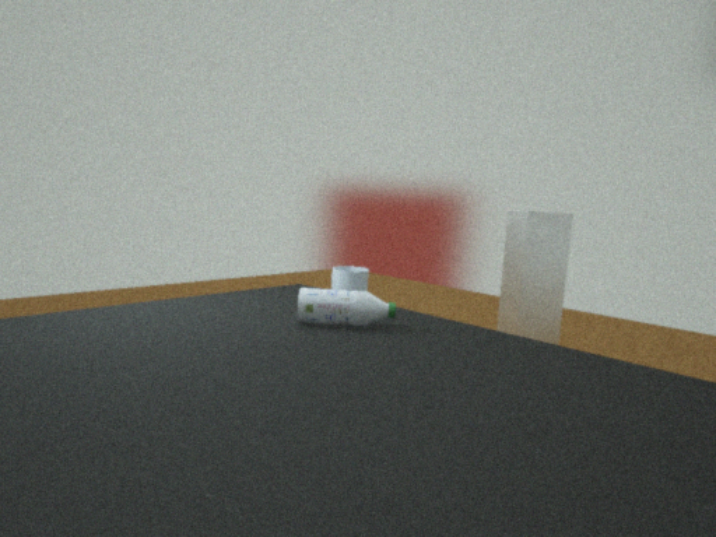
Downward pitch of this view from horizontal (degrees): 8 degrees
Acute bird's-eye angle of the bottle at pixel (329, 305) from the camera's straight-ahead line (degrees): 88 degrees
